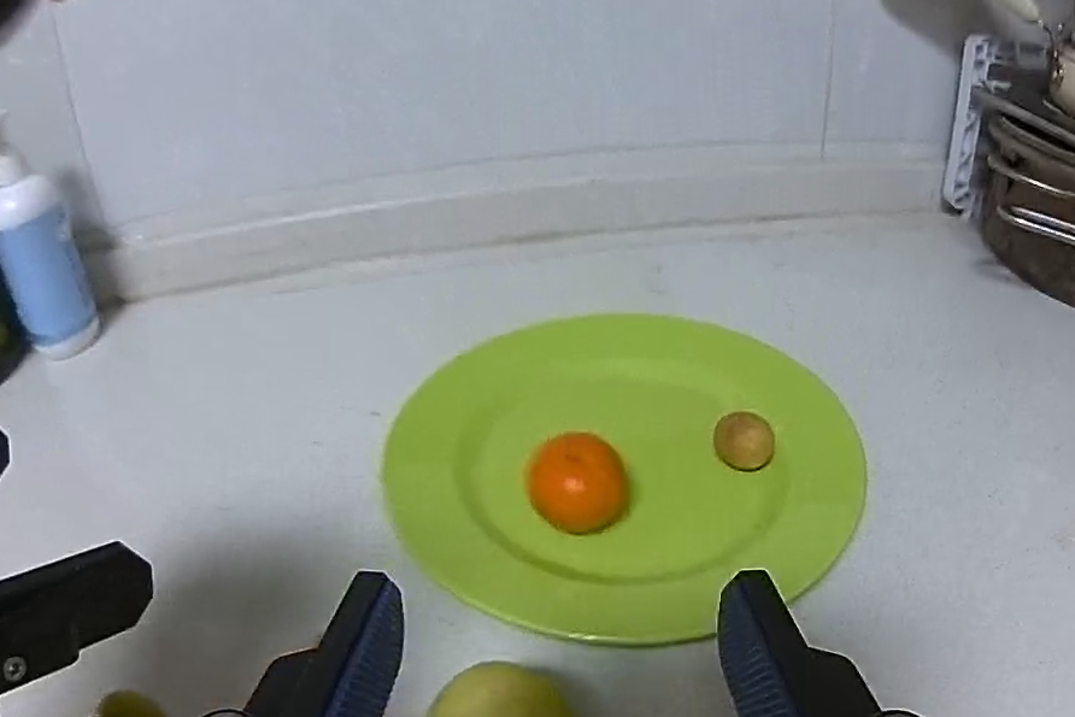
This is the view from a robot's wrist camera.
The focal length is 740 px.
Question: Tell me the move, in the camera's own directions (left/right, up/down, forward/back), that brings the mandarin @ (577, 481) to where the small brown fruit @ (744, 441) is. I need it in centimetres.
Answer: 7.5 cm right, then 1.4 cm up, then 2.6 cm forward

Question: Is the measured width of the mandarin @ (577, 481) below 10 cm? (Y/N)
Answer: Y

